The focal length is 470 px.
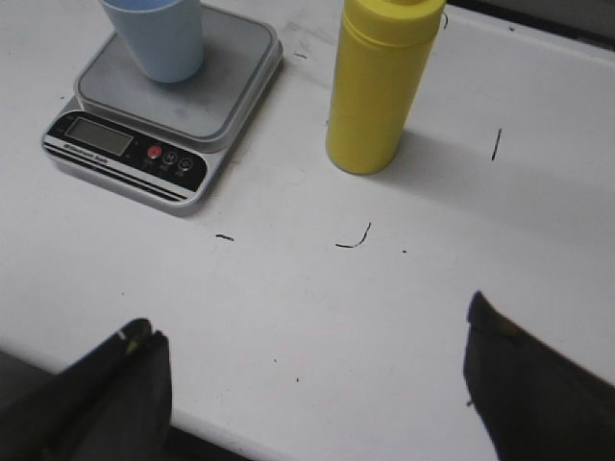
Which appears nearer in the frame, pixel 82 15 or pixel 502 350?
pixel 502 350

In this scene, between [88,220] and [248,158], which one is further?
[248,158]

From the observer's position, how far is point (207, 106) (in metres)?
0.400

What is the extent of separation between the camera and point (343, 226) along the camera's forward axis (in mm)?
393

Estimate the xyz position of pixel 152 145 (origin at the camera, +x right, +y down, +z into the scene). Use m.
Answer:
(-0.128, -0.062, 0.399)

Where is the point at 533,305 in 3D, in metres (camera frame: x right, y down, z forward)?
(0.176, 0.067, 0.367)

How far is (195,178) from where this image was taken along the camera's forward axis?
38.6 cm

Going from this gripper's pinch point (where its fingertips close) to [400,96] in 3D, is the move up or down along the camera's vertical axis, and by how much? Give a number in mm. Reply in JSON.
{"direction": "up", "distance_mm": 117}

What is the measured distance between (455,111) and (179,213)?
0.899ft

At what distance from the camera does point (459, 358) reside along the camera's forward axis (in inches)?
13.61

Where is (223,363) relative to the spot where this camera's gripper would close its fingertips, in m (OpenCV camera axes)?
(-0.061, 0.071, 0.223)

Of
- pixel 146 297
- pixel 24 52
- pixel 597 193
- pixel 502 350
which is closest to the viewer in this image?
pixel 502 350

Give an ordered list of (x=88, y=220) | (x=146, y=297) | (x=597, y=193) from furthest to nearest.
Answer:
(x=597, y=193) → (x=88, y=220) → (x=146, y=297)

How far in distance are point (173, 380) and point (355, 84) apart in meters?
0.241

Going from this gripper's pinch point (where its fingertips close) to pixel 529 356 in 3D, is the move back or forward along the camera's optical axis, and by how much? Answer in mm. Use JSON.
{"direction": "back", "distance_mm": 29}

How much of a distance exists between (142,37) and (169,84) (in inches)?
2.34

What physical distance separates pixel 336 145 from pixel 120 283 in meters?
0.204

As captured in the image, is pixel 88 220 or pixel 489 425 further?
pixel 88 220

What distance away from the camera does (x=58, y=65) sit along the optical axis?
1.519ft

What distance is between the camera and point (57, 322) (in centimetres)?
34.9

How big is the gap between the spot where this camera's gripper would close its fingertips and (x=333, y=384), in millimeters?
234

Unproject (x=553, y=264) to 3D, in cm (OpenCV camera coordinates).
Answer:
(20.0, 3.6, 38.4)

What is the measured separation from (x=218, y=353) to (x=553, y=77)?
41.7 centimetres

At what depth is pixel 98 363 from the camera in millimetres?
89

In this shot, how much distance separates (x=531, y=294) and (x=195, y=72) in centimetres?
33.3

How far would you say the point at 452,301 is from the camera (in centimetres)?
36.6

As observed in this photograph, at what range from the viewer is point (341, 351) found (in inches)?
13.59
